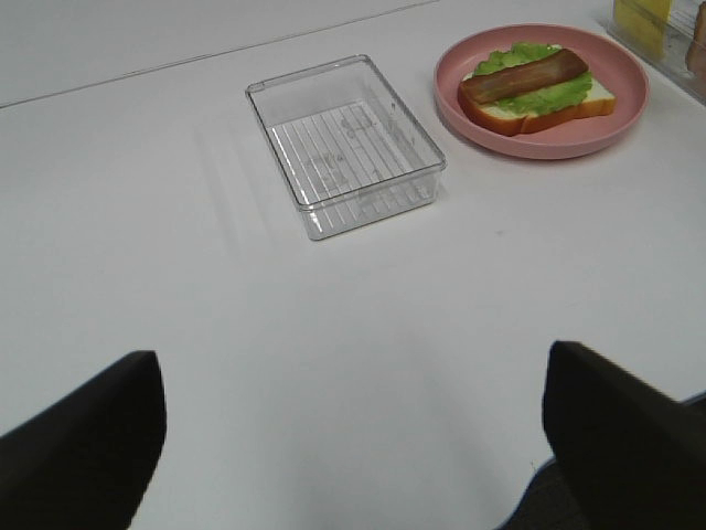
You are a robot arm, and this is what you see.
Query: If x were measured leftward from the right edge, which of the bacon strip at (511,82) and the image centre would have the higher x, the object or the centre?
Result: the centre
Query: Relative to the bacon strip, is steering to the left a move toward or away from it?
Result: away from
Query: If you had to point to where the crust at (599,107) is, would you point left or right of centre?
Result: right
